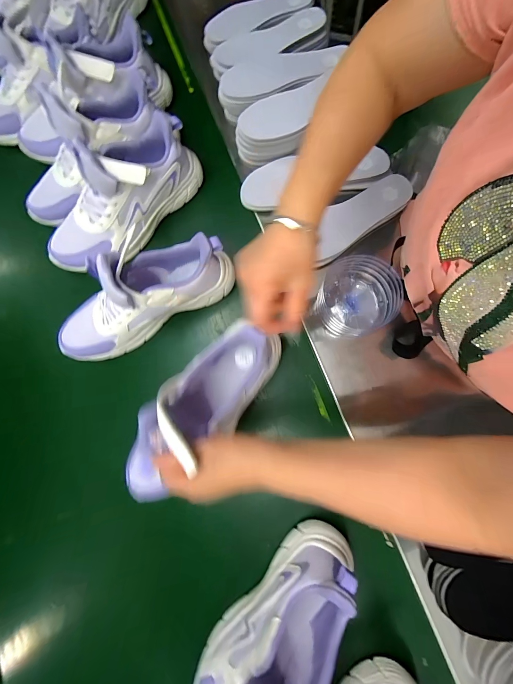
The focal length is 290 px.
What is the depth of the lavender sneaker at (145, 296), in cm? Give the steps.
Edges: (57, 337), (221, 242)
Actual span parallel to the image plane ≈ 26.9 cm
Span in pixels = sqrt((221 - 57)^2 + (337 - 242)^2) = 190 px
Depth = focal length * actual span / span in pixels = 290 * 26.9 / 190 = 41.1 cm
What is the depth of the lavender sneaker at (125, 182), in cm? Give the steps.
Edges: (178, 120), (55, 265)
Actual span parallel to the image plane ≈ 29.6 cm
Span in pixels = sqrt((178 - 55)^2 + (265 - 120)^2) = 190 px
Depth = focal length * actual span / span in pixels = 290 * 29.6 / 190 = 45.2 cm
